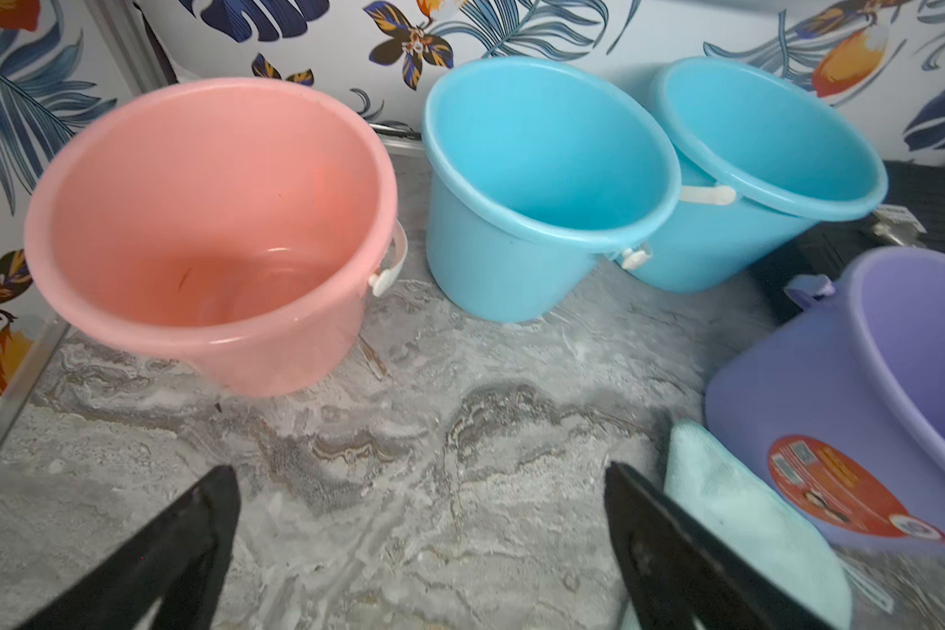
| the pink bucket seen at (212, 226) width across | 212 millimeters |
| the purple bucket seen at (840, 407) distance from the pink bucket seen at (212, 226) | 495 millimeters |
